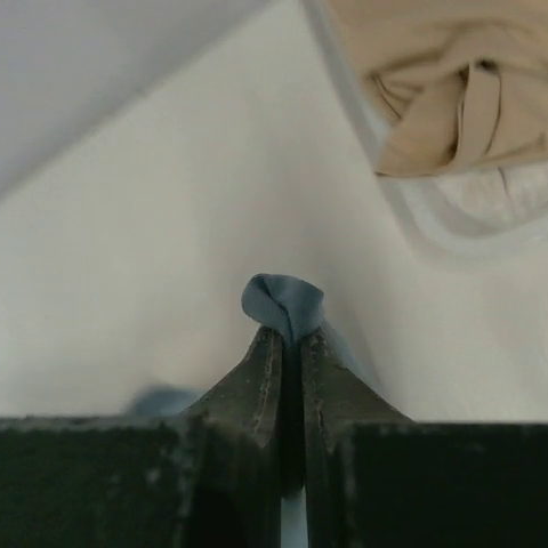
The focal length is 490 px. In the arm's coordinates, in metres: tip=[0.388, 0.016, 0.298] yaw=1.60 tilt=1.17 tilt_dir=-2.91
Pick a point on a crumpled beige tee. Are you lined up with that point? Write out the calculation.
Crumpled beige tee: at (515, 80)
Where the gripper would land if it went straight down: (443, 369)
Gap right in the image ≈ 0.073 m
Gap up in the image ≈ 0.168 m
Image right, in the arm's axes = (cos(yaw), sin(yaw)) = (cos(1.60), sin(1.60)) = (-0.029, 1.000)
Image up, in the arm's axes = (-sin(yaw), cos(yaw)) = (-1.000, -0.029)
Move = gap right * image right + gap up * image up = 0.073 * (-0.029, 1.000) + 0.168 * (-1.000, -0.029) = (-0.170, 0.068) m
Target = tip + move = (0.388, 0.016) + (-0.170, 0.068) = (0.218, 0.084) m
Distance to move = sqrt((-0.170)^2 + 0.068^2) = 0.183 m
Lined up (within 0.02 m)? 0.183 >= 0.02, so no
